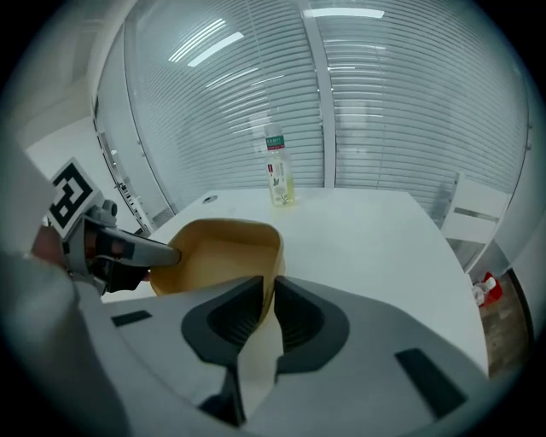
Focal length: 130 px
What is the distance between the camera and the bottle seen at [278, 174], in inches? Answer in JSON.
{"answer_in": 11.0}

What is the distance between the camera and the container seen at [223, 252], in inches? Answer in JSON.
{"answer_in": 7.0}

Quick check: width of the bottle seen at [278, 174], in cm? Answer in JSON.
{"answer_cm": 5.1}

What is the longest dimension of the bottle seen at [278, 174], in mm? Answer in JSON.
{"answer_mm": 186}

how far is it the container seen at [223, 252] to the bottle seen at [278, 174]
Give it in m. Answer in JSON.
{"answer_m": 0.198}

